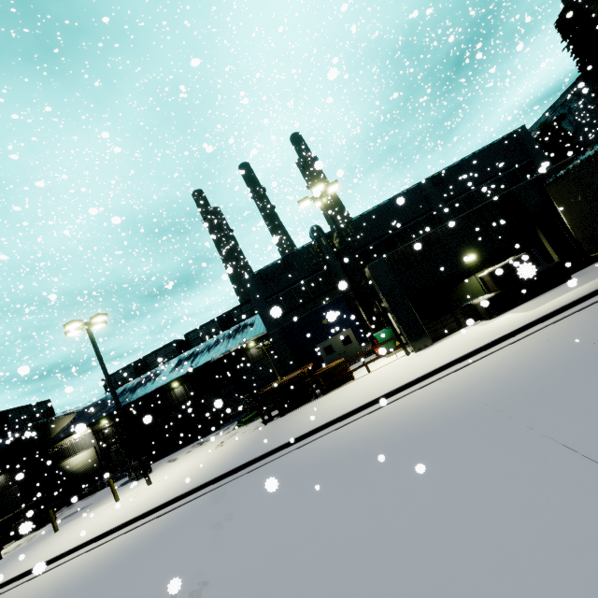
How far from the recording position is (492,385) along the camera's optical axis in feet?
25.0

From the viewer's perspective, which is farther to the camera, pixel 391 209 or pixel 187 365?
pixel 187 365

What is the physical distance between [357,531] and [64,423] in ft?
122

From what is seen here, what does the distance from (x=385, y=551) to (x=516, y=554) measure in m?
1.67

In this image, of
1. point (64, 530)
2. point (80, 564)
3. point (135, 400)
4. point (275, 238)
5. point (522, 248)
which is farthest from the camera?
point (135, 400)

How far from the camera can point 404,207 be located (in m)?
23.7

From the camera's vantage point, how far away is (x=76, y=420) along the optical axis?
30.1 meters

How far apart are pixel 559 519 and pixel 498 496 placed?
0.80m

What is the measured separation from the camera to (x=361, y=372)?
59.3 feet

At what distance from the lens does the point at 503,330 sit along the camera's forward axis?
1094 cm

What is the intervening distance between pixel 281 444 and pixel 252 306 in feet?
82.9

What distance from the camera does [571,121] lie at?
38.9 meters

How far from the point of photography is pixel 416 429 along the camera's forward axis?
24.2 feet

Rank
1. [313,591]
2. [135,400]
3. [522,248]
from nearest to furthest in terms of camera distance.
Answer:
[313,591] → [522,248] → [135,400]

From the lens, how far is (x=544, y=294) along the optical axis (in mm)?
13086

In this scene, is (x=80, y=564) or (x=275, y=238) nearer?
(x=275, y=238)

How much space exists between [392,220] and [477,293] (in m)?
10.7

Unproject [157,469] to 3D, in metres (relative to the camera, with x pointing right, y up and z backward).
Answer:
(-10.08, -12.15, -21.30)

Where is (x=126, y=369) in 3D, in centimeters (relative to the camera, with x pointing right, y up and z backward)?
(-2121, -868, -3678)

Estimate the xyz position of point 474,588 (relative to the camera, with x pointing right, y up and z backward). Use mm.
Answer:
(1840, -3038, -3141)

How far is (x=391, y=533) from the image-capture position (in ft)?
14.7

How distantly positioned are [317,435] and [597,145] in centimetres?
1187

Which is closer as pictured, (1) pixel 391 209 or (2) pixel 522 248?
(2) pixel 522 248
